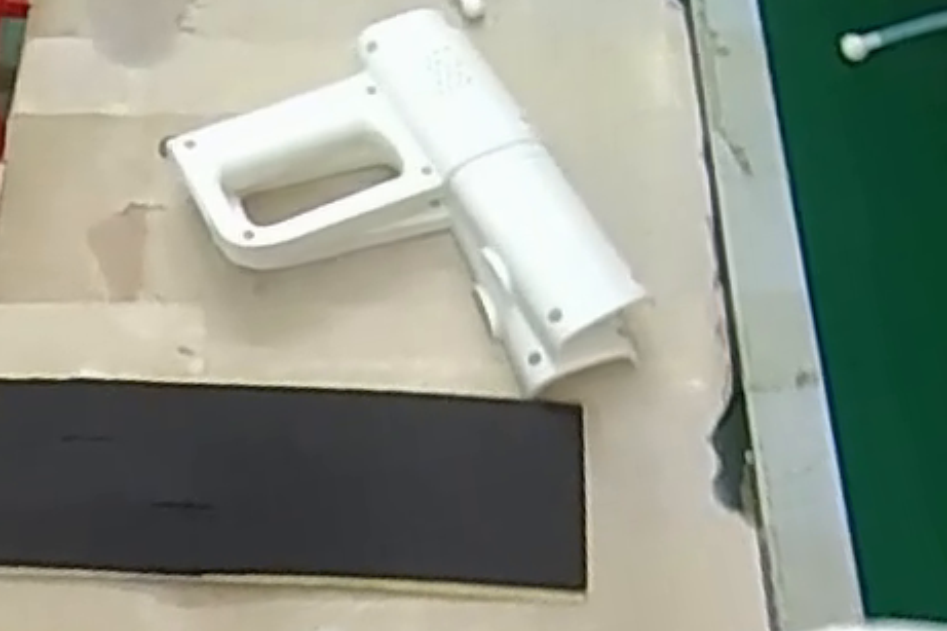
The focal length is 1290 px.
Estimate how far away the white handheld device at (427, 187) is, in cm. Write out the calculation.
Endpoints: (373, 23), (608, 366)
True size ≈ 21.7 cm
Apparent size = sqrt((608 - 373)^2 + (366 - 23)^2) = 416 px
Depth = focal length * true size / apparent size = 1290 * 21.7 / 416 = 67.3 cm
